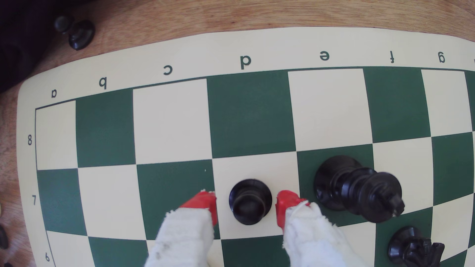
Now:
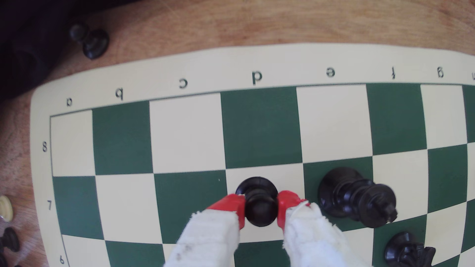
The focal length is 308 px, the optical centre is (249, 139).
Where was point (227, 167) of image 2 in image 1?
[214, 156]
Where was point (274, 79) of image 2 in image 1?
[264, 63]
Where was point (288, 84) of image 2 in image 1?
[279, 68]
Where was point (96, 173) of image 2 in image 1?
[79, 166]
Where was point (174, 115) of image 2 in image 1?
[158, 102]
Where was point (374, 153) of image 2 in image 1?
[374, 141]
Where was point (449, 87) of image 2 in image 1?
[451, 72]
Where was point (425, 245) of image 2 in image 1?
[432, 240]
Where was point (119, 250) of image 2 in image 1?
[103, 247]
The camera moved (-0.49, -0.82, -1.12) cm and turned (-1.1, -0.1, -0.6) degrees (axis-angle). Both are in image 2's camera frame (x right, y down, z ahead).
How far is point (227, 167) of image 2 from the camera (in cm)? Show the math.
Match in image 1: (214, 156)
Lens distortion: small
Without the rotation = (214, 156) rotated by (1.1, 0.1, 0.6) degrees = (214, 150)
Shift in y = 150 - 167 = -17 px
Pixels from centre = 150 - 139 = 11 px
Depth = (focal length * move down - pixels from centre * move ahead) / shift = (308 * (-0.82) - 11 * (-1.12)) / (-17) = (-252.56 - (-12.32)) / (-17) = -240.24 / (-17) = 14.1 cm
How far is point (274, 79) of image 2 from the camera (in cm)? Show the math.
Match in image 1: (264, 63)
Lens distortion: small
Without the rotation = (264, 63) rotated by (1.1, 0.1, 0.6) degrees = (265, 57)
Shift in y = 57 - 79 = -22 px
Pixels from centre = 57 - 139 = -82 px
Depth = (focal length * move down - pixels from centre * move ahead) / shift = (308 * (-0.82) - (-82) * (-1.12)) / (-22) = (-252.56 - 91.84) / (-22) = -344.4 / (-22) = 15.7 cm
